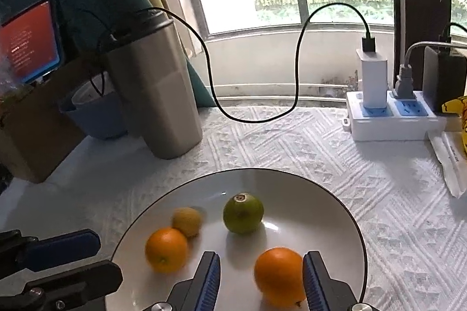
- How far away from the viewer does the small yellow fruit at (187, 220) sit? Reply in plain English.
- I'd estimate 8 inches.
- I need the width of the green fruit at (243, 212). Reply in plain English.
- Probably around 1 inch.
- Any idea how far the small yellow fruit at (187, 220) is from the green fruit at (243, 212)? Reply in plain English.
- 2 inches or so.
